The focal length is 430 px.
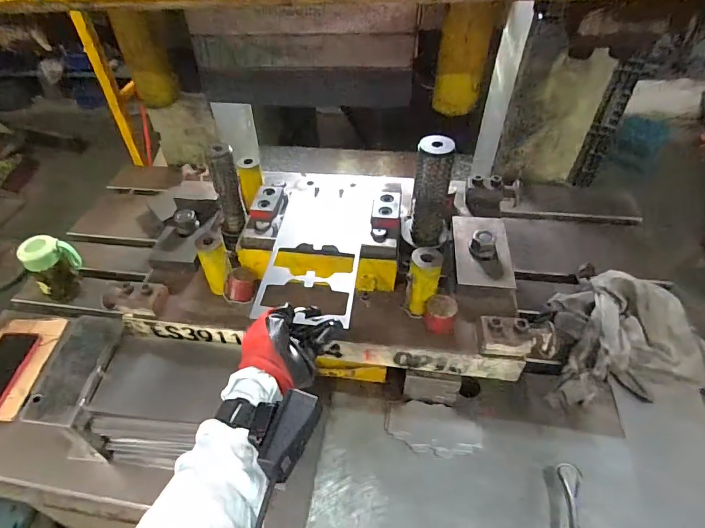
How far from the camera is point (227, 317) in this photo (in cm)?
60.2

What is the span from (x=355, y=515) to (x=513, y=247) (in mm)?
582

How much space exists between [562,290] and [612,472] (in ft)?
1.07

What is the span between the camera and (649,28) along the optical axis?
0.34 metres

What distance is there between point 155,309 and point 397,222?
1.218 feet

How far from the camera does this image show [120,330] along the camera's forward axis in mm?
605

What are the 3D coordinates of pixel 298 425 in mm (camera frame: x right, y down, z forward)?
(-46, 134, 348)

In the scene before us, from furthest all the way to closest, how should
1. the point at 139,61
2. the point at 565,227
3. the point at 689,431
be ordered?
the point at 565,227 → the point at 689,431 → the point at 139,61

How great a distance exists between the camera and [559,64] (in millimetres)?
871

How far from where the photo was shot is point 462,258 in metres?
0.67

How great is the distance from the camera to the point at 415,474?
1.922 ft

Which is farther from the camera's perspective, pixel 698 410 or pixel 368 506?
pixel 698 410

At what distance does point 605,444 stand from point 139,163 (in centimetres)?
133.9

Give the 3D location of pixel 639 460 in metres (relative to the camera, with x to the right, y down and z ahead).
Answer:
(0.389, 0.271, 0.622)

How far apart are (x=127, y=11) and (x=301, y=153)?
3.964 feet

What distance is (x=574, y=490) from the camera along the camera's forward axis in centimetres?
55.6

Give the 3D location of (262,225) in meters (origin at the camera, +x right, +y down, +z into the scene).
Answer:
(-0.135, -0.056, 0.627)

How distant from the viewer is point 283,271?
1.834 ft

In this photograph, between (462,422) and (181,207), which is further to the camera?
(181,207)

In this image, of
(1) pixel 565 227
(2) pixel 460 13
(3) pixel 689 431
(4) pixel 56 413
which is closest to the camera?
(2) pixel 460 13

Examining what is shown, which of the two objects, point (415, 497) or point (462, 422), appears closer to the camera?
point (415, 497)

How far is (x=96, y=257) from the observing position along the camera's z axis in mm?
836

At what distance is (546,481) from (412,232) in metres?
0.38
